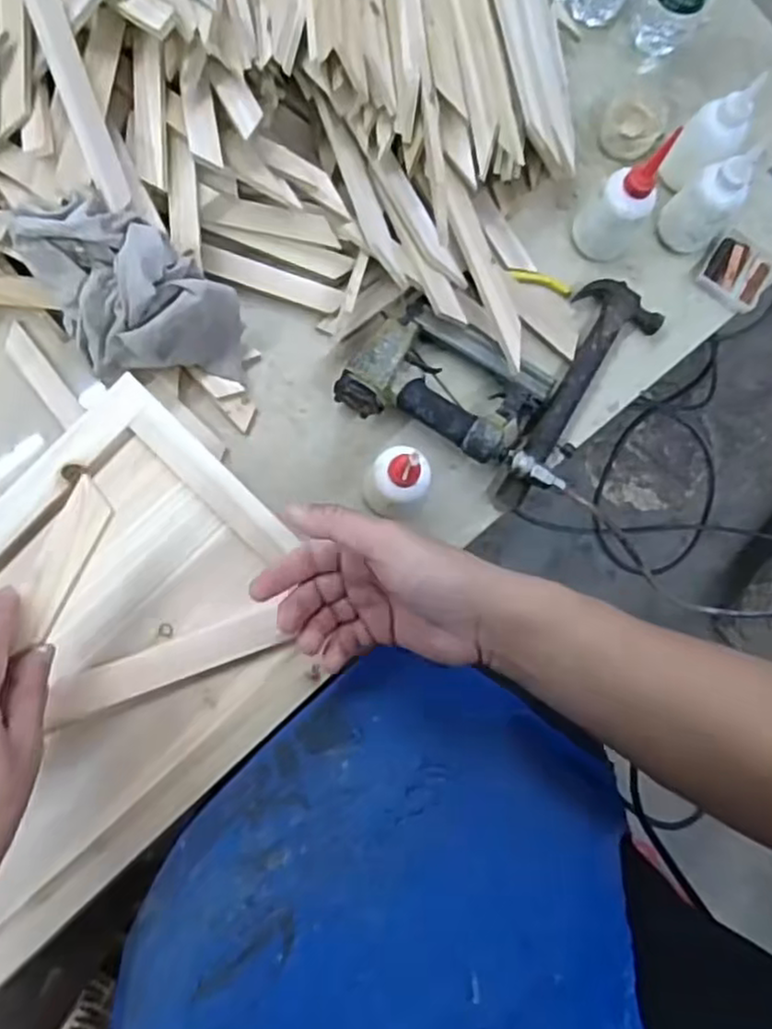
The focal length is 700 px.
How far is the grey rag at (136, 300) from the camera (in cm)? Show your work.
Edges: (0, 215), (240, 381)
True size ≈ 27.4 cm
Apparent size = √((240 - 0)² + (381 - 215)²) = 292 px
Distance from the camera = focal length × true size / apparent size = 700 × 27.4 / 292 = 65.7 cm
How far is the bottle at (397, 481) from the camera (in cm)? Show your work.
Edges: (397, 445), (397, 516)
True size ≈ 6.9 cm
Apparent size = 516 - 445 = 71 px
Distance from the camera = focal length × true size / apparent size = 700 × 6.9 / 71 = 68.0 cm
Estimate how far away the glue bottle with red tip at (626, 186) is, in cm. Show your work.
Edges: (680, 126), (582, 255)
True size ≈ 16.7 cm
Apparent size = √((680 - 582)² + (255 - 126)²) = 162 px
Distance from the camera = focal length × true size / apparent size = 700 × 16.7 / 162 = 72.2 cm
